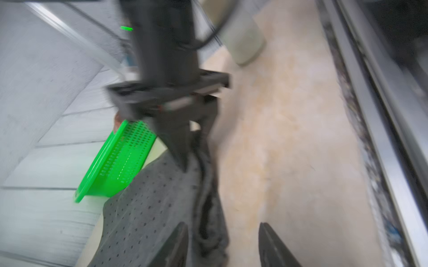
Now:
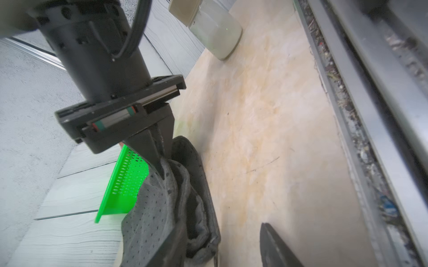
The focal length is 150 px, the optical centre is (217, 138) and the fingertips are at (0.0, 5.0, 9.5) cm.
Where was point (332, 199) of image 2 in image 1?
[350, 218]
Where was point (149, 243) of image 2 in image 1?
[140, 232]
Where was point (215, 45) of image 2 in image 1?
[237, 49]
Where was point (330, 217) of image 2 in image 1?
[347, 234]
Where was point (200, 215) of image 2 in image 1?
[214, 217]
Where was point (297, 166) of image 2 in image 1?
[315, 183]
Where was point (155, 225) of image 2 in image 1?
[150, 216]
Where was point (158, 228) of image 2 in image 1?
[154, 219]
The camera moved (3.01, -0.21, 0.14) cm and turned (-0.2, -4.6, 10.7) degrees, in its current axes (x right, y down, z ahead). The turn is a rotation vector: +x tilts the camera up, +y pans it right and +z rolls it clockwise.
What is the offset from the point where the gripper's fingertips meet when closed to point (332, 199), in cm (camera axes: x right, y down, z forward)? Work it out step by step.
In image 1: (350, 218)
Lens distortion: small
With the camera's turn undone = (350, 218) rotated by (0.2, 4.6, -10.7) degrees = (387, 195)
Shift in x = 387 - 332 = 55 px
Pixels from centre = 387 - 217 = 170 px
Depth = (focal length · move right - pixels from centre · move ahead) / shift = (150 · 3.01 - 170 · 0.14) / 55 = (451.5 - 23.8) / 55 = 427.7 / 55 = 7.8 cm
Right of the camera ≈ 6.0 cm
Down from the camera ≈ 2.9 cm
From the fingertips = (right, down, depth) - fingertips = (6.0, 2.9, 7.8) - (0.0, 5.0, 9.5) = (6.0, -2.1, -1.7) cm
Between the fingers? no
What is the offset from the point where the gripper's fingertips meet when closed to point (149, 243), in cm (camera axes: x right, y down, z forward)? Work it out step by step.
In image 1: (140, 232)
Lens distortion: small
With the camera's turn undone = (140, 232) rotated by (0.2, 4.6, -10.7) degrees = (173, 239)
Shift in x = 173 - 149 = 24 px
Pixels from centre = 173 - 217 = -44 px
Depth = (focal length · move right - pixels from centre · move ahead) / shift = (150 · 3.01 - (-44) · 0.14) / 24 = (451.5 - (-6.16)) / 24 = 457.66 / 24 = 19.1 cm
Right of the camera ≈ -8.6 cm
Down from the camera ≈ 12.5 cm
From the fingertips = (right, down, depth) - fingertips = (-8.6, 12.5, 19.1) - (0.0, 5.0, 9.5) = (-8.6, 7.5, 9.6) cm
Between the fingers? no
